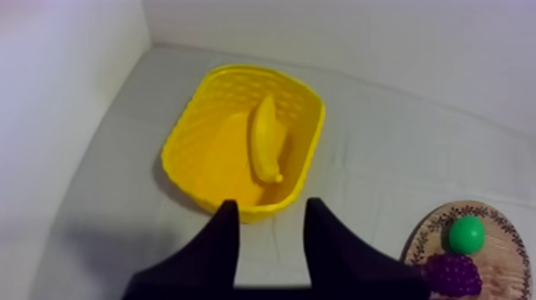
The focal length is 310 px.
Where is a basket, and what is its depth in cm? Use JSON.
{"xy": [198, 155], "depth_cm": 49.8}
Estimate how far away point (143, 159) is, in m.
0.523
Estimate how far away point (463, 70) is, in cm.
53.4
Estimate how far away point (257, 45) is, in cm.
63.0
